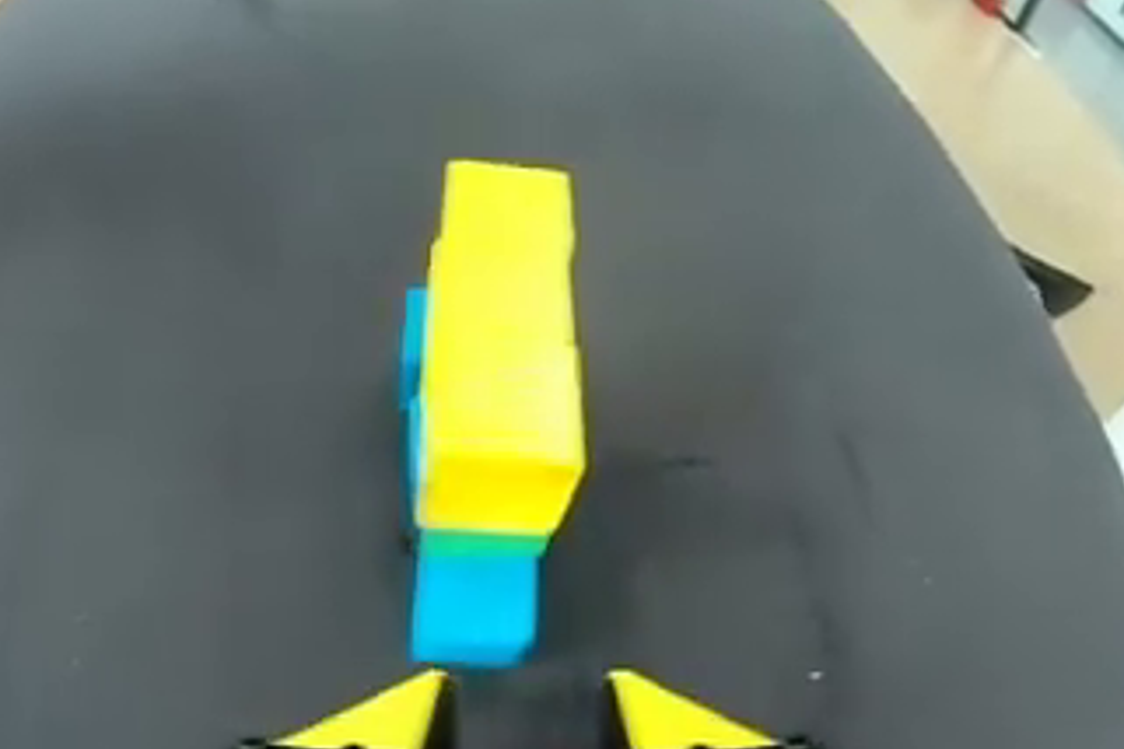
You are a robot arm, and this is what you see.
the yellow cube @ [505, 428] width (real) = 3.1 cm
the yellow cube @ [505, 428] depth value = 14.0 cm
